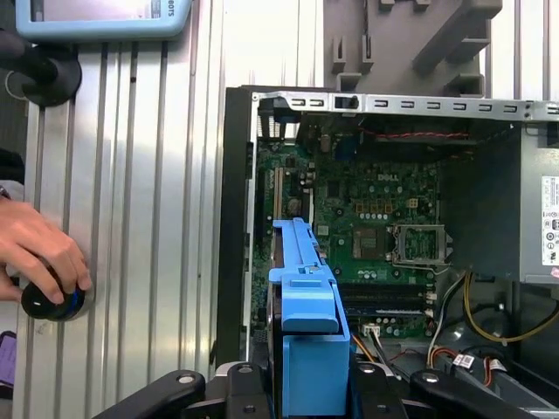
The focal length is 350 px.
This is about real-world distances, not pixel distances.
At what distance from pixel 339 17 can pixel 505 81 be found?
241mm

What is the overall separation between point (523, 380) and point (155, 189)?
0.49 metres

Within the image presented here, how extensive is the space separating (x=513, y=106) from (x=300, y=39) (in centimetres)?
28.5

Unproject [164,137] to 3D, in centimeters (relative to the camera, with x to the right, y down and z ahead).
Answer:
(-15.0, -10.1, 45.9)

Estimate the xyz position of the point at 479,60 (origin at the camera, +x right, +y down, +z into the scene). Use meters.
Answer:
(0.275, -0.208, 0.466)

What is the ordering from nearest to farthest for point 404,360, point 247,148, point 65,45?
point 247,148
point 404,360
point 65,45

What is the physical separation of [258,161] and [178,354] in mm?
270

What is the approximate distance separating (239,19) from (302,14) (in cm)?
8.6

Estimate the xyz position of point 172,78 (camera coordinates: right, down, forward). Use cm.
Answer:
(-14.1, -18.0, 46.3)

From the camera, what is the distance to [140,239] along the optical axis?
45.4 centimetres

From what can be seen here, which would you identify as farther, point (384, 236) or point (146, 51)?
point (146, 51)

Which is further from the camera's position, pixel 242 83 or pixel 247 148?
pixel 242 83

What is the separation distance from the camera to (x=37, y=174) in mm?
459

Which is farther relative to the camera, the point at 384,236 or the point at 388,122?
the point at 384,236

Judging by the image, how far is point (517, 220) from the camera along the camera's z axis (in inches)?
11.88

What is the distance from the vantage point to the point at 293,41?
46.6cm

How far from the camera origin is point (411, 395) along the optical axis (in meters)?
0.11

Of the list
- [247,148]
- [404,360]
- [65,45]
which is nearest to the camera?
[247,148]

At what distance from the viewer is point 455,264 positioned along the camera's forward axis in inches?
15.78

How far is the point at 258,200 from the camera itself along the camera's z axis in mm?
436

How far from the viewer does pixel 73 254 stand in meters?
0.42

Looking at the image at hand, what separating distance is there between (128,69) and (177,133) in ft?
0.36

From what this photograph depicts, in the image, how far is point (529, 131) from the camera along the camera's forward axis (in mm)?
301
